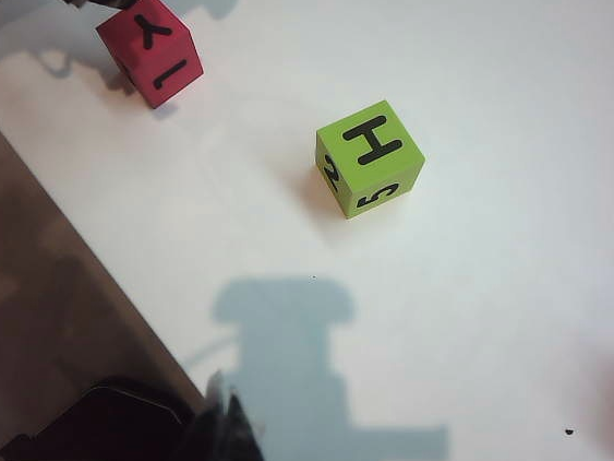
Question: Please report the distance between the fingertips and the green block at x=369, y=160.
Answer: Close to 23.8 centimeters.

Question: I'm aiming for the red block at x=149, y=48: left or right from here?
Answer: Left, I think.

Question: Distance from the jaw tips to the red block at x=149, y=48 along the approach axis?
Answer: It's 29.8 centimeters.

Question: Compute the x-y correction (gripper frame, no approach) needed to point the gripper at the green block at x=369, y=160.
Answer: Move 6.6 centimeters to the right and 5.3 centimeters down.

